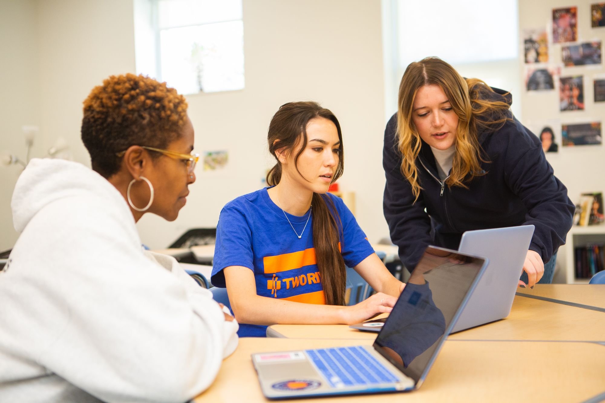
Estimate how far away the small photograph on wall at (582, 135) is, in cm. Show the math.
Opposite edges: (561, 135), (601, 133)
Real size: about 32.0 cm
Apparent size = sqrt((601 - 561)^2 + (135 - 133)^2) = 40 px
Focal length: about 490 px
Depth = focal length * real size / apparent size = 490 * 32.0 / 40 = 392.0 cm
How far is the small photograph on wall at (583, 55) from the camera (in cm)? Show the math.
Opposite edges: (561, 55), (601, 52)
Real size: about 31.9 cm
Apparent size = sqrt((601 - 561)^2 + (55 - 52)^2) = 40 px
Depth = focal length * real size / apparent size = 490 * 31.9 / 40 = 390.8 cm
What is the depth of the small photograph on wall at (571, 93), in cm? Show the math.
Opposite edges: (571, 76), (571, 110)
Real size: about 27.9 cm
Apparent size = 110 - 76 = 34 px
Depth = focal length * real size / apparent size = 490 * 27.9 / 34 = 402.1 cm
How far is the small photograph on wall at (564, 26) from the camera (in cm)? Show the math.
Opposite edges: (564, 7), (564, 42)
Real size: about 28.3 cm
Apparent size = 42 - 7 = 35 px
Depth = focal length * real size / apparent size = 490 * 28.3 / 35 = 396.2 cm
